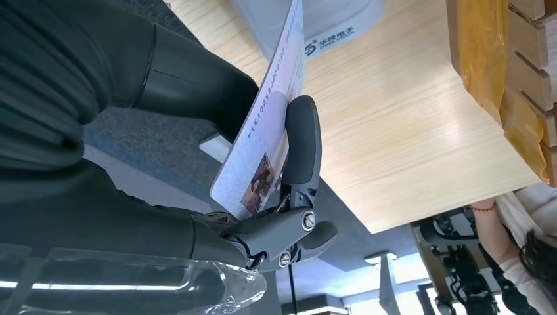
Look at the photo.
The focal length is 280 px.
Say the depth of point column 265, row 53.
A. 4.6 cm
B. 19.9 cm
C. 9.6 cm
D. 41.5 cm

B.

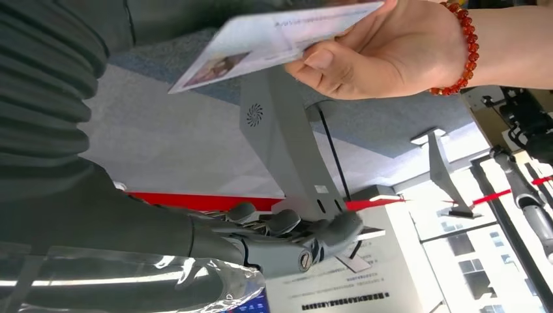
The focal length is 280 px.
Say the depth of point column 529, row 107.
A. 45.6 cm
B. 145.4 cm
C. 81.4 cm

B.

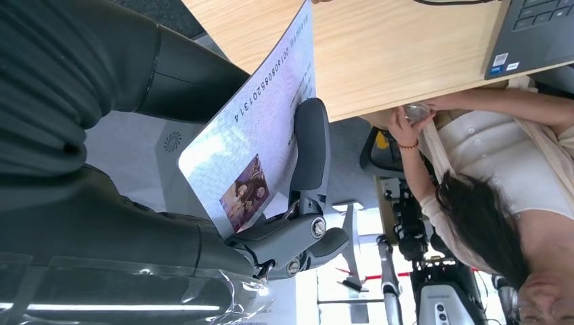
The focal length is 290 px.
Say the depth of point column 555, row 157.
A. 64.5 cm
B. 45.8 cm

A.

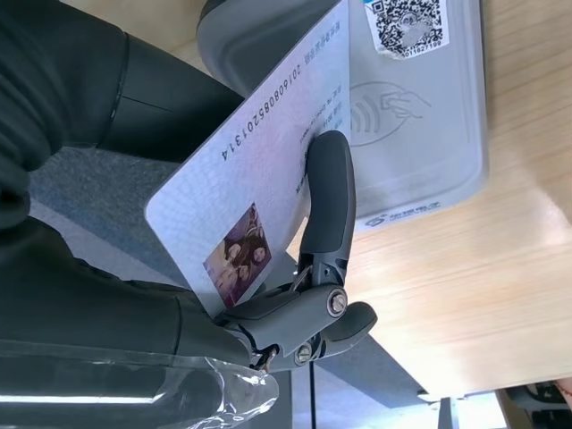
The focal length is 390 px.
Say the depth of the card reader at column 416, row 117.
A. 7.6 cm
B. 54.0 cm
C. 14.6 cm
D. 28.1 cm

C.

